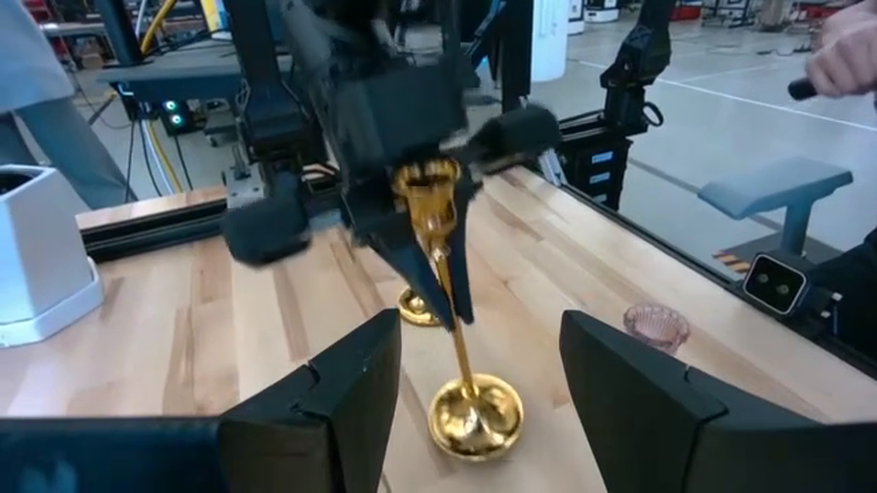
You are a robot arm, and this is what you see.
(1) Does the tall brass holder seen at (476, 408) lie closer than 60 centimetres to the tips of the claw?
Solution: yes
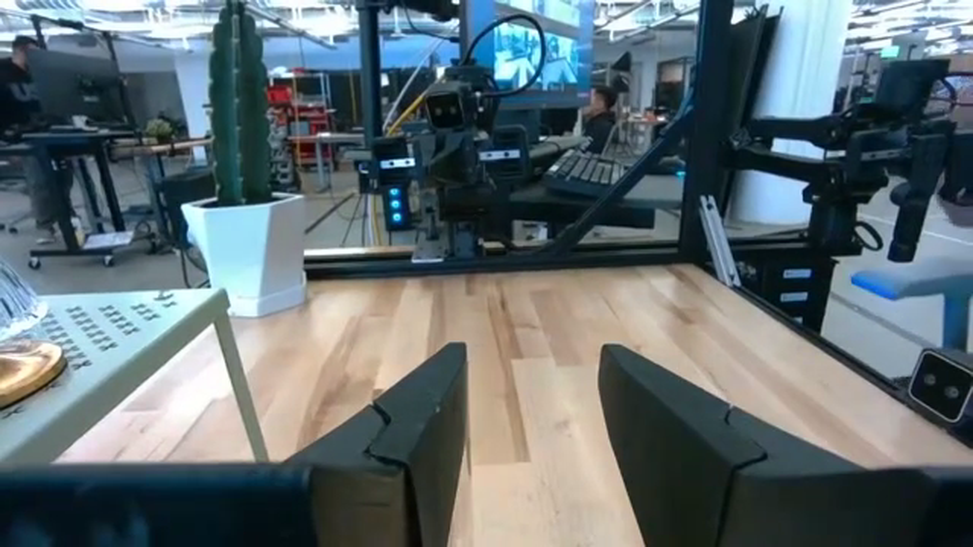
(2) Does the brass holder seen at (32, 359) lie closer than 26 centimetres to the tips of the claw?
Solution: yes
